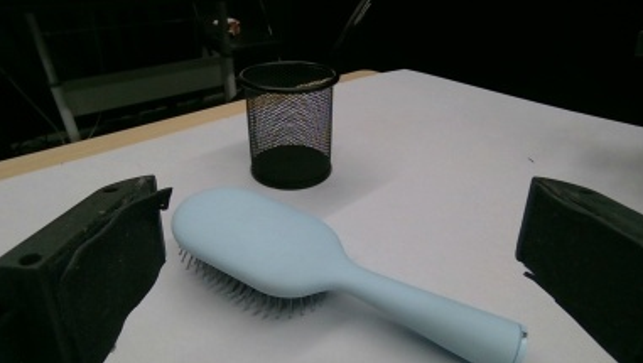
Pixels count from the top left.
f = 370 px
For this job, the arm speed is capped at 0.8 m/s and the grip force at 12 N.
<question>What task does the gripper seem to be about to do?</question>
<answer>Probably picking up the hairbrush</answer>
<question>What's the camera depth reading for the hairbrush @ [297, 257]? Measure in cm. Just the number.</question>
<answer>22.1</answer>
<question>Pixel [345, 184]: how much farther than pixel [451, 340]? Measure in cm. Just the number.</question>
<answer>16.9</answer>
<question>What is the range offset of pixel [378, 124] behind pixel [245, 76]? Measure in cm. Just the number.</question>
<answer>15.7</answer>
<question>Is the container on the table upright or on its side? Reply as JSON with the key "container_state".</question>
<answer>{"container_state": "upright"}</answer>
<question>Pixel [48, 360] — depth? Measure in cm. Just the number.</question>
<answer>5.8</answer>
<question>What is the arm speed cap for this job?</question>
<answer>0.8 m/s</answer>
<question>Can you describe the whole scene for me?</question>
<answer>A light blue hairbrush lies bristles down on a white tabletop, between two black gripper fingers. A round black mesh holder stands behind it. The background beyond the table is dark.</answer>
